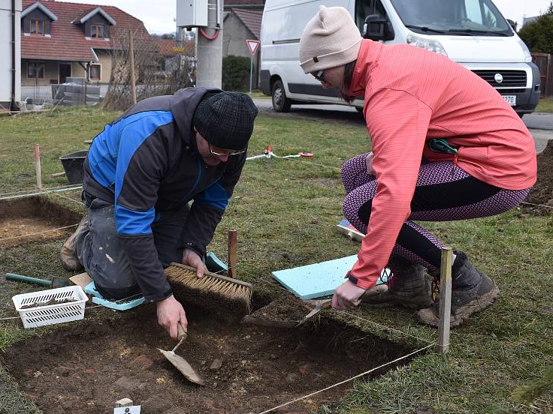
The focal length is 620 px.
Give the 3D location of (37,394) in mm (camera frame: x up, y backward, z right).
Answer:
(-775, -2545, -983)

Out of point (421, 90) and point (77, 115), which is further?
point (77, 115)

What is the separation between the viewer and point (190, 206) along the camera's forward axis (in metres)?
3.94

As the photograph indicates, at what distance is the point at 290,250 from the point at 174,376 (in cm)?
165

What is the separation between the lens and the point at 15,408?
88.9 inches

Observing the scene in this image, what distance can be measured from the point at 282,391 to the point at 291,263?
1.41m

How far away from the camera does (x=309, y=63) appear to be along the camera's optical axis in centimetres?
261

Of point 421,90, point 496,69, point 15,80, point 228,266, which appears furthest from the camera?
point 15,80

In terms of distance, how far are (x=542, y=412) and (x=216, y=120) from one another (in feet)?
5.68

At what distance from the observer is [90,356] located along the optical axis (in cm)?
295

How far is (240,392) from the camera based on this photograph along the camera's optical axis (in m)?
2.68

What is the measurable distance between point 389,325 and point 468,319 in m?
0.39

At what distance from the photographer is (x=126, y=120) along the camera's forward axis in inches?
121

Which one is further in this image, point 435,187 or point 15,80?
point 15,80

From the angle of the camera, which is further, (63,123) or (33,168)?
(63,123)

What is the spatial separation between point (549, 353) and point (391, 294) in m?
0.83

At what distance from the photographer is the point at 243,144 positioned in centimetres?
279

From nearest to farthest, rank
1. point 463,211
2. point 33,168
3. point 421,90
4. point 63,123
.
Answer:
point 421,90
point 463,211
point 33,168
point 63,123

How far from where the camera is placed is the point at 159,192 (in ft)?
10.8

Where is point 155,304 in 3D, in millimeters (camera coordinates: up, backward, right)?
(-492, -3125, -610)

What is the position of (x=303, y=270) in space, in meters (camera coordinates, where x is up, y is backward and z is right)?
(-0.38, -3.73, 0.17)

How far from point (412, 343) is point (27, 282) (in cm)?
224

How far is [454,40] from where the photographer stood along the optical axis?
9607mm
